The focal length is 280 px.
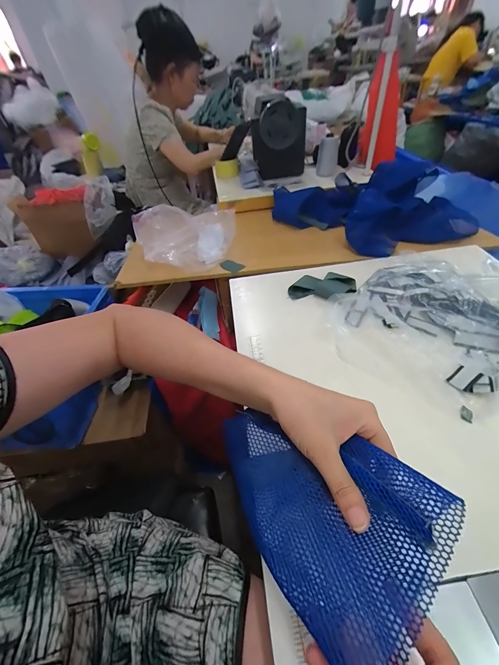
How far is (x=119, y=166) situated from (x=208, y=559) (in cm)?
214.3

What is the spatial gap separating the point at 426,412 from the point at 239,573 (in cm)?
31.0

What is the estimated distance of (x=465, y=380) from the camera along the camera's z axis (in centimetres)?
36.5

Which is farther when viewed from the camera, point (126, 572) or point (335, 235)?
point (335, 235)

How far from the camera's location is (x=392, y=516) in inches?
8.01

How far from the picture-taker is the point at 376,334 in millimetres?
437

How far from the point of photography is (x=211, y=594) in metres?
0.326

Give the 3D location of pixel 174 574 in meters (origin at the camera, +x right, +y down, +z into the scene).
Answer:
(-0.092, 0.298, 0.344)

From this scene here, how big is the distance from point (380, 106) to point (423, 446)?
928 mm

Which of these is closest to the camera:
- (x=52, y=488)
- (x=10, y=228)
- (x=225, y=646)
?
(x=225, y=646)

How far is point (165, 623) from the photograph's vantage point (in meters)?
0.321

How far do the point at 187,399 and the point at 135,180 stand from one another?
42.80 inches

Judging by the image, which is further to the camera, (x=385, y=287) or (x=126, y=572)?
(x=385, y=287)

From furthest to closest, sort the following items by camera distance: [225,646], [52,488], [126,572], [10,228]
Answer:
1. [10,228]
2. [52,488]
3. [126,572]
4. [225,646]

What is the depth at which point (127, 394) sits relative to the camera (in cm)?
64.1

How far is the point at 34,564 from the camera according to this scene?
22.7cm

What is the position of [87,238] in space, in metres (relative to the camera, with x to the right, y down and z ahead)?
(-0.567, -0.328, 0.981)

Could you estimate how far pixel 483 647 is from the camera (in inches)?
8.49

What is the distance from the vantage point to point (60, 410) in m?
0.542

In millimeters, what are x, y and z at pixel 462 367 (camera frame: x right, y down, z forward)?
(286, 47, 376)

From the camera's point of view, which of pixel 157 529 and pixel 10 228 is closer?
pixel 157 529

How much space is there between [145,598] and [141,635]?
0.097 ft

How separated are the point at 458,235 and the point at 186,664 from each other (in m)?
0.855
